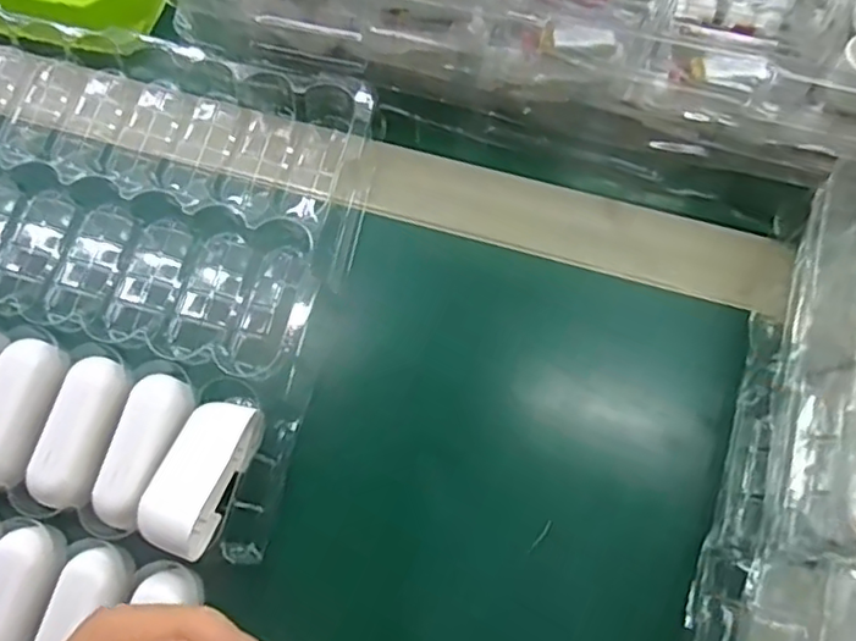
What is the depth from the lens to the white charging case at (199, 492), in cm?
28.9
